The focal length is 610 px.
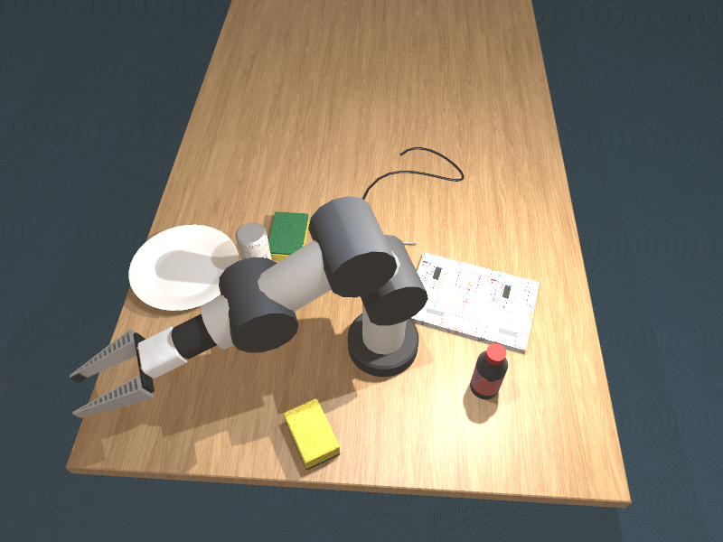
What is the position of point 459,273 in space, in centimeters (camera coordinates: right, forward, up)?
(18.3, 114.7, -0.4)

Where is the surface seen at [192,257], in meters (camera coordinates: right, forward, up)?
(-0.326, 1.181, 0.025)

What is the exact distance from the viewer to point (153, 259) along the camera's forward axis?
1.171 meters

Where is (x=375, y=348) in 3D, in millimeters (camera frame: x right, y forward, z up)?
(23, 1008, -127)

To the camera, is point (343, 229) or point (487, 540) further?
point (487, 540)

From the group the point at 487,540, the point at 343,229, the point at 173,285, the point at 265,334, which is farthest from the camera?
the point at 487,540

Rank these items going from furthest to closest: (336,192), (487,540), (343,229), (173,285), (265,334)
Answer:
(487,540)
(336,192)
(173,285)
(265,334)
(343,229)

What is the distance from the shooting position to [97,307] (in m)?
2.052

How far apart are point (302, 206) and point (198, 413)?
478mm

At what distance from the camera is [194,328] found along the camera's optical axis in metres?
0.850

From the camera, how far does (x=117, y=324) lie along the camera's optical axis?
1094mm

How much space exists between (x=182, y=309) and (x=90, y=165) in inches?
65.16

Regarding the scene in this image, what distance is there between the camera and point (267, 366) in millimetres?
1044

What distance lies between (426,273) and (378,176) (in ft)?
0.932

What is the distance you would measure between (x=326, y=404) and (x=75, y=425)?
3.749 feet

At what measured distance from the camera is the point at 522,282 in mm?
1135

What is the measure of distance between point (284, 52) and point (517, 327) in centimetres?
97.1

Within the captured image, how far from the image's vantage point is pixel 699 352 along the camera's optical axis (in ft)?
6.399

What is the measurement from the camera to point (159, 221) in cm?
124.3

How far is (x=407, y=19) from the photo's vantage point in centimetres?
169.4

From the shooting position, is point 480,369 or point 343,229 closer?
point 343,229

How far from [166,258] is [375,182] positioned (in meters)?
0.454
